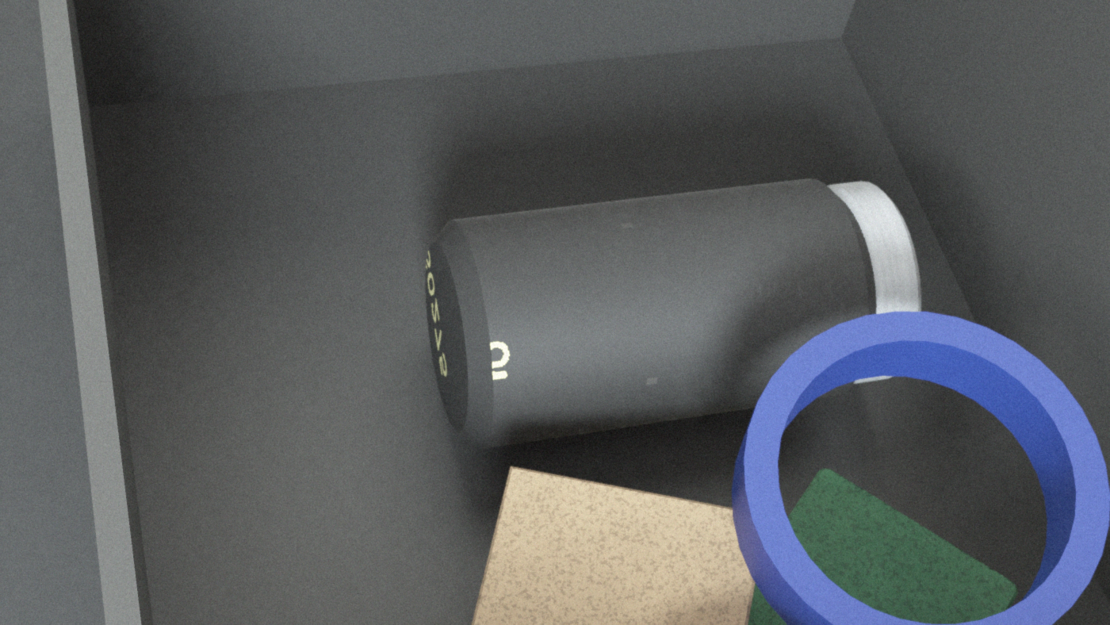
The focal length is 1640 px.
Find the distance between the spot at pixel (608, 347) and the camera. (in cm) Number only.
47.3

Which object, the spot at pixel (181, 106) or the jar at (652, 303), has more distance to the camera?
spot at pixel (181, 106)

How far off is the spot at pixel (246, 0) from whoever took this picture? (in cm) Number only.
55.2

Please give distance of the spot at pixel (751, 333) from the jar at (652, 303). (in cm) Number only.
3.2

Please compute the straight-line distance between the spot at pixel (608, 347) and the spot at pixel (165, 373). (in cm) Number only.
14.5

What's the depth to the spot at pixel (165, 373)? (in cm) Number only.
51.6

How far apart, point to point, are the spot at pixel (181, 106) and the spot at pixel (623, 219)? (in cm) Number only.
18.4

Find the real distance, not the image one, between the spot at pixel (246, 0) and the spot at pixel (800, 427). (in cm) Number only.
23.4

